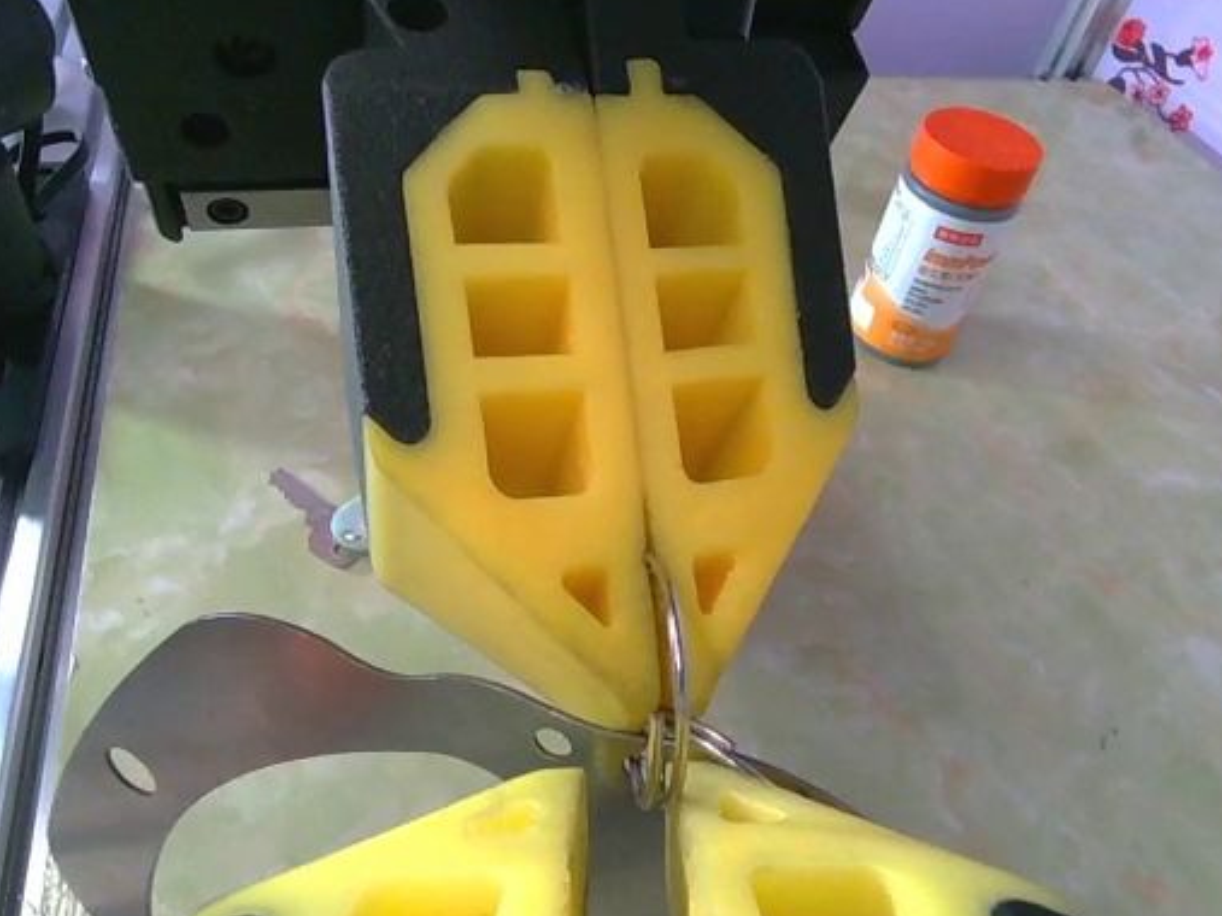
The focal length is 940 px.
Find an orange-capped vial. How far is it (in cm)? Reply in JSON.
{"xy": [974, 162], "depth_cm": 37.5}
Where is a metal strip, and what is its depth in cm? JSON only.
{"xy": [1081, 42], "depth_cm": 78.8}
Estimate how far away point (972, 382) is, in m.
0.451
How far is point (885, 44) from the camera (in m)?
0.772
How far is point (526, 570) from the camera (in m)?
0.088
